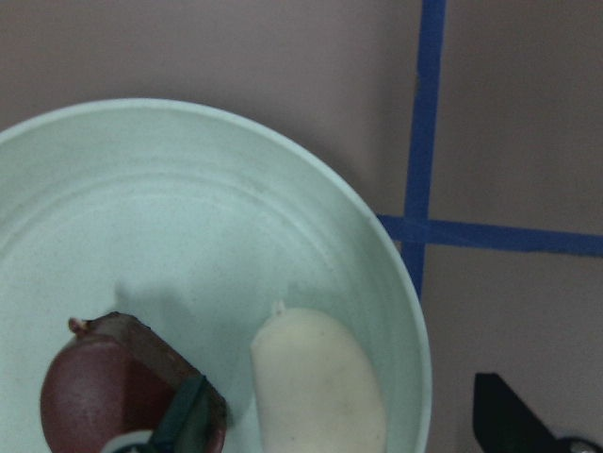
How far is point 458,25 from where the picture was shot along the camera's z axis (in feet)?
0.59

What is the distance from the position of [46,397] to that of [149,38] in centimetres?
13.5

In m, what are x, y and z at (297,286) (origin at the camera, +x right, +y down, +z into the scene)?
(-0.003, 0.024, 0.171)

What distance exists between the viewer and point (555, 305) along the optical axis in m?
0.18

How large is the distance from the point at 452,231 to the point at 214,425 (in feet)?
0.39

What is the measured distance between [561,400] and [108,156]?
0.671ft

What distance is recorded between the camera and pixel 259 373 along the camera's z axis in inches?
5.63

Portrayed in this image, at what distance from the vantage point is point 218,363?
17.1cm

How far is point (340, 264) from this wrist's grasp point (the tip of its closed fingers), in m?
0.04

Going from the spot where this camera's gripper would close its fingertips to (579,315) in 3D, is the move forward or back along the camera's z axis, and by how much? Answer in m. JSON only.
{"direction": "forward", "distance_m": 0.020}

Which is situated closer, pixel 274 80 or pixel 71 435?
pixel 71 435

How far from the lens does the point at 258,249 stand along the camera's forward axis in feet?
0.56

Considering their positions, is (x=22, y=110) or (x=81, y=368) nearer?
(x=81, y=368)

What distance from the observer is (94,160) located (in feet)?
0.53

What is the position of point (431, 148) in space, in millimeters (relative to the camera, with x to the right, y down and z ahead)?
(51, -31, 178)

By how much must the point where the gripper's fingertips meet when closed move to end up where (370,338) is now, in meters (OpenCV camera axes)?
(0.013, -0.016, 0.005)

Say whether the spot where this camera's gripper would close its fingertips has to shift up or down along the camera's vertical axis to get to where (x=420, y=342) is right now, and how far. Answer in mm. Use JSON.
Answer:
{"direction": "up", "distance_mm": 19}

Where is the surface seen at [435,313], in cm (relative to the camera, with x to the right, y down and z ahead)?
(5.3, 3.6, 17.8)

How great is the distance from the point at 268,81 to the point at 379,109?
46 mm

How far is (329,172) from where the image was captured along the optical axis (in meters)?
0.15

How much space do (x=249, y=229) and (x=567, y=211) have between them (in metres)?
0.13

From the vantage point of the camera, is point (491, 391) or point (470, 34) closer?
point (491, 391)

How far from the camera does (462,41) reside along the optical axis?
179mm

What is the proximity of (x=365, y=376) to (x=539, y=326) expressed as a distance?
0.275ft

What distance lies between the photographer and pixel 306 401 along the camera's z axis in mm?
140
